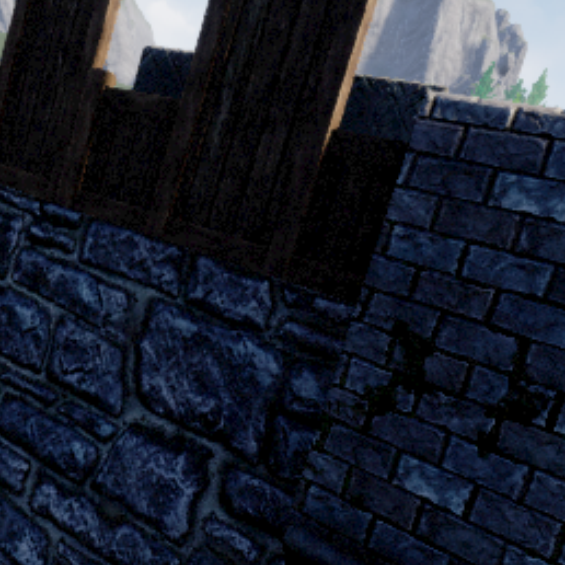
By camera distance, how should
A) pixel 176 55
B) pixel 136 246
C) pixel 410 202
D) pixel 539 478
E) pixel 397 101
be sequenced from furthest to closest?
1. pixel 176 55
2. pixel 397 101
3. pixel 136 246
4. pixel 410 202
5. pixel 539 478

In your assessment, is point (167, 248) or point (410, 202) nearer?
point (410, 202)

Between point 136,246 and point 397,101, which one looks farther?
point 397,101

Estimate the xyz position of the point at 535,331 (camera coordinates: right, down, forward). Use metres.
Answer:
(1.15, 0.23, 3.64)

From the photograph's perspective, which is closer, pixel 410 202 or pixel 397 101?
pixel 410 202

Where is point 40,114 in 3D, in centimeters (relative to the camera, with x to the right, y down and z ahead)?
(-205, -142, 563)

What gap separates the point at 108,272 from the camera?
5.31m

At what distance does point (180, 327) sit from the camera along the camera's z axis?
501 centimetres

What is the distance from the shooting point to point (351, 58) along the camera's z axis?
449 centimetres

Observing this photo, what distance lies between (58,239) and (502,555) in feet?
12.5

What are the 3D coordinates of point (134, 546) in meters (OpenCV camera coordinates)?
(-1.11, 1.95, 5.09)

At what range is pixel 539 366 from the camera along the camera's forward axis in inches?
143

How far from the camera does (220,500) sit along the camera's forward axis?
15.8ft

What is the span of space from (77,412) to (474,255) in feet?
10.6

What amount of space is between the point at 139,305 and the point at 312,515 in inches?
79.3

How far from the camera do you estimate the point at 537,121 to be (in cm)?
368

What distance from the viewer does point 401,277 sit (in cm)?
391

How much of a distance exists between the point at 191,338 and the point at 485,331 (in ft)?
6.73

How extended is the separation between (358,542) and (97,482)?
2251mm

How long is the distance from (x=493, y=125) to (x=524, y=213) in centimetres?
47

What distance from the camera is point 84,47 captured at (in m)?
5.40

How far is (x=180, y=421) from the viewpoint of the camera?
498 centimetres

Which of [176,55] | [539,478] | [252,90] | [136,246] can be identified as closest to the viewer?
[539,478]
